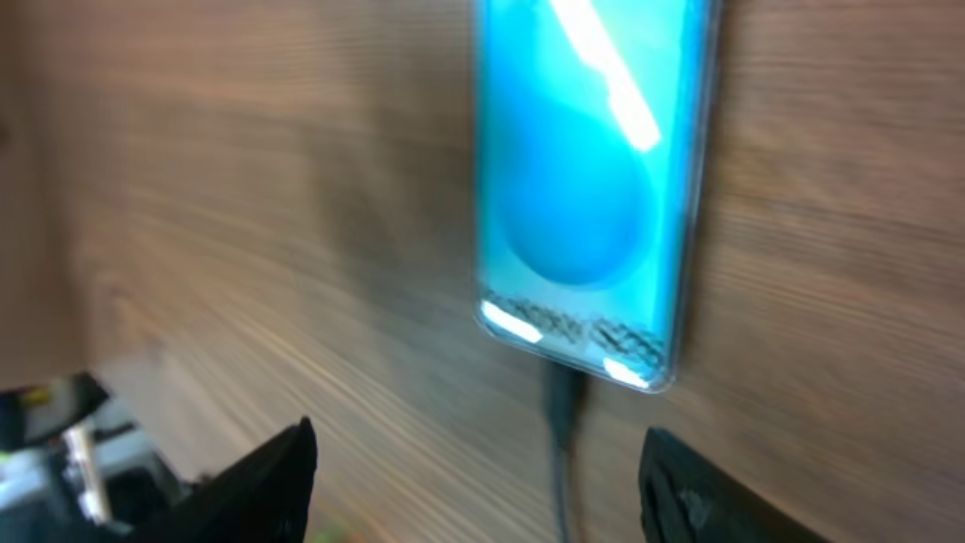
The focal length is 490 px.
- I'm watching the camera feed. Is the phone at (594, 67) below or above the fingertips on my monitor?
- In the camera image, the phone at (594, 67) is above the fingertips.
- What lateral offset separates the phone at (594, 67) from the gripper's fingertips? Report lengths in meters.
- Taken left-right from the claw, the phone at (594, 67) is located 0.031 meters right.
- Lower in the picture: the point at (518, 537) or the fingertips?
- In the picture, the point at (518, 537) appears lower than the fingertips.
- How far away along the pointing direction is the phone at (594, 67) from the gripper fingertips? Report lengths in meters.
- The forward distance from the fingertips along the approach axis to the phone at (594, 67) is 0.068 meters.
